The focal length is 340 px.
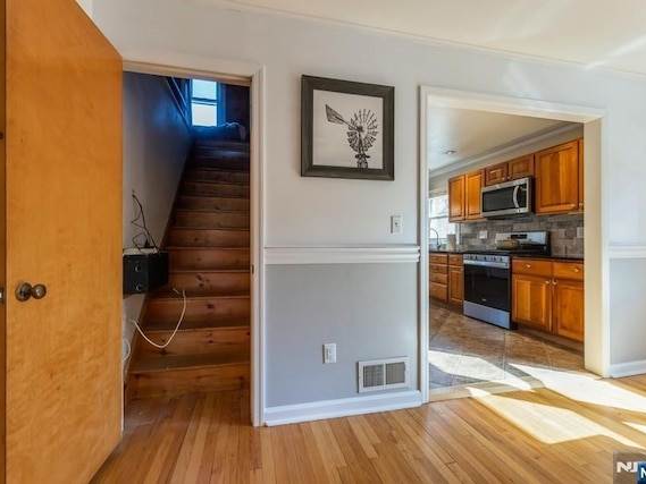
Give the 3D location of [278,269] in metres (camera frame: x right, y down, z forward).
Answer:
(-0.25, 0.15, 1.89)

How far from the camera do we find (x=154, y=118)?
288cm

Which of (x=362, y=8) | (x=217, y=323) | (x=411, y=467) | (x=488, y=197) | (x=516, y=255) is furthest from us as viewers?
(x=488, y=197)

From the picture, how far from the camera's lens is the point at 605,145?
2.50 meters

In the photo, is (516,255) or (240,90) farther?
(240,90)

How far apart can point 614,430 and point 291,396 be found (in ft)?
5.75

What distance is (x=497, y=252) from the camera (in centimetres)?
408

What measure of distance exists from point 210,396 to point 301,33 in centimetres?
227

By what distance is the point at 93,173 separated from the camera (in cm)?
143

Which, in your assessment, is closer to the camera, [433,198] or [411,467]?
[411,467]

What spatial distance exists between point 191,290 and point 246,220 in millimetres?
889

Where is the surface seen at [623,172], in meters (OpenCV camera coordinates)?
(2.26, -0.52, 2.54)

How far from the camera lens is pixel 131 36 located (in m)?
1.70

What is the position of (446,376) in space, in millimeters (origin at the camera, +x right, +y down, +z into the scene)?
(917, 1002, 2507)

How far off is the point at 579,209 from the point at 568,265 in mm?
588

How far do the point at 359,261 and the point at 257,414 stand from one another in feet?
3.35

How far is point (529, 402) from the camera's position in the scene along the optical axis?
212cm

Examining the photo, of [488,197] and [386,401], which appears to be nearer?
[386,401]

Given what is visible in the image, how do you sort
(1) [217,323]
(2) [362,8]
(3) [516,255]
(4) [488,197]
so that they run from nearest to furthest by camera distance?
(2) [362,8], (1) [217,323], (3) [516,255], (4) [488,197]

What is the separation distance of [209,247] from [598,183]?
312 centimetres

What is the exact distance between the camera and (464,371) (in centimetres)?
262

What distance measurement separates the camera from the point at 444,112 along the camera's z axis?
3268mm

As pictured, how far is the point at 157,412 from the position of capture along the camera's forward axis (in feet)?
6.48
